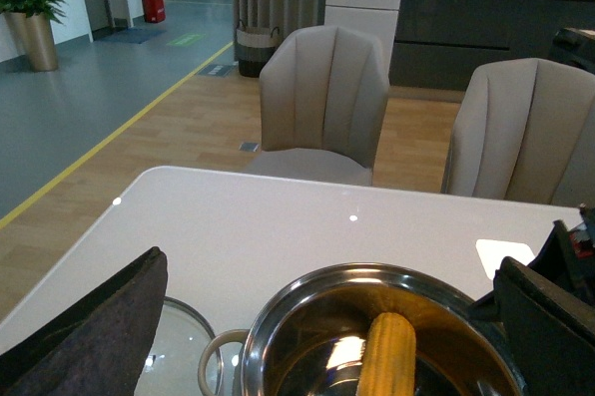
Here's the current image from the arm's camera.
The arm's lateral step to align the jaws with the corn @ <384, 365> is 7 centimetres right.
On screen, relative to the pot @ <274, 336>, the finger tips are higher.
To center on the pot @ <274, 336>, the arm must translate left.
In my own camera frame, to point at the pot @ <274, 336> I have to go down.
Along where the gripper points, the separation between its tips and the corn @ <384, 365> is 14 centimetres.
